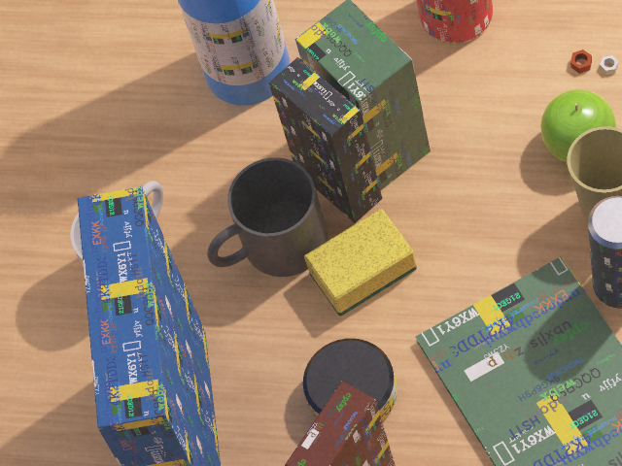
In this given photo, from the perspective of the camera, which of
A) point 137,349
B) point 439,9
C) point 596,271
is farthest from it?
point 439,9

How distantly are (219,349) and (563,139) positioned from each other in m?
0.383

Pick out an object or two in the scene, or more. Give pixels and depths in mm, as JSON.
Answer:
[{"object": "nut", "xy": [581, 55], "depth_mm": 2315}, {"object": "mug", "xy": [272, 218], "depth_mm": 2283}]

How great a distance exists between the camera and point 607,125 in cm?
222.3

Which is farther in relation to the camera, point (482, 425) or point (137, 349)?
point (482, 425)

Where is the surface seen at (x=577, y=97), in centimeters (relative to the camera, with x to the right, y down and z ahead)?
(25.4, -12.9, 222.7)

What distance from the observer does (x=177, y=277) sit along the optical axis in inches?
82.87

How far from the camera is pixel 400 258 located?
7.236 feet

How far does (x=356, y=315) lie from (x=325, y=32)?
272 mm

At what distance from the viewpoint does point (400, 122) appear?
2213 millimetres

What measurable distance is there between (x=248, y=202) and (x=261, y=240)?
79 mm

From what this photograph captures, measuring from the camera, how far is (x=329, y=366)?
2.168 meters

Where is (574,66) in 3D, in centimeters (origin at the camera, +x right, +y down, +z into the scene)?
(26.0, -16.4, 230.8)

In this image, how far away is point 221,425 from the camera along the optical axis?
219.5 cm

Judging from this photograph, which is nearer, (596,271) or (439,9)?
(596,271)

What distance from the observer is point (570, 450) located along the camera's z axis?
6.968 feet

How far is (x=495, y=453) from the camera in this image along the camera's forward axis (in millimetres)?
2133

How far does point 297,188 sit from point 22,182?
29.0 cm
